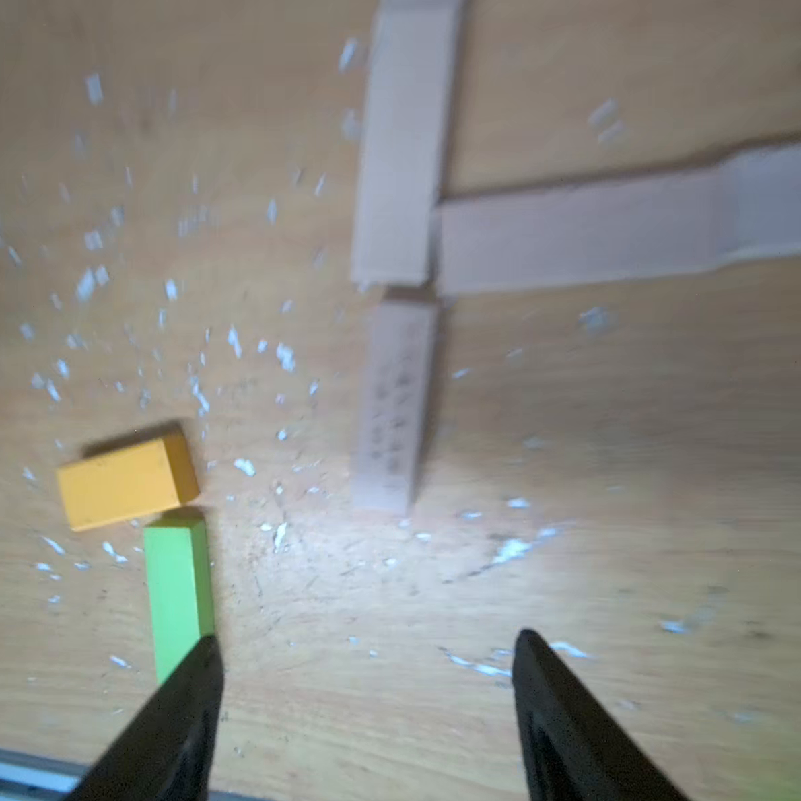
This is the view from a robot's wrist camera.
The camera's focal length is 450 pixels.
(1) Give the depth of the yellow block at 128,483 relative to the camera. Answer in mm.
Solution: 197 mm
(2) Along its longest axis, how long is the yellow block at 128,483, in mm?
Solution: 63 mm
